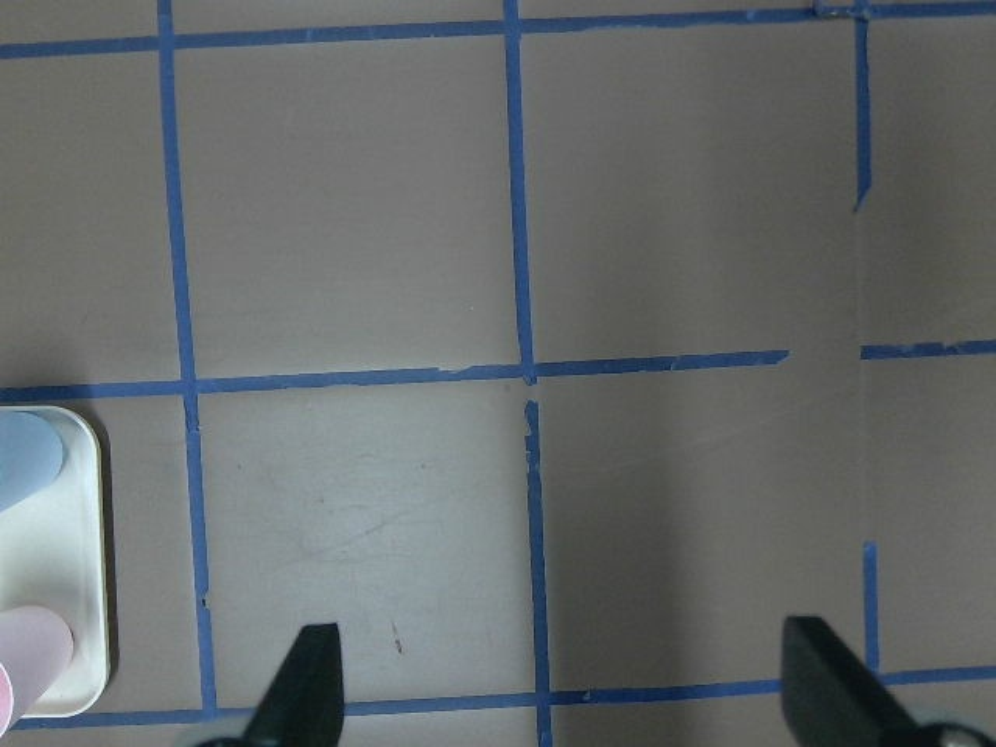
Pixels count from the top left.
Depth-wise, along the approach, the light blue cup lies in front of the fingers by 11.9 inches.
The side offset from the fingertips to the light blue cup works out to 12.7 inches to the left.
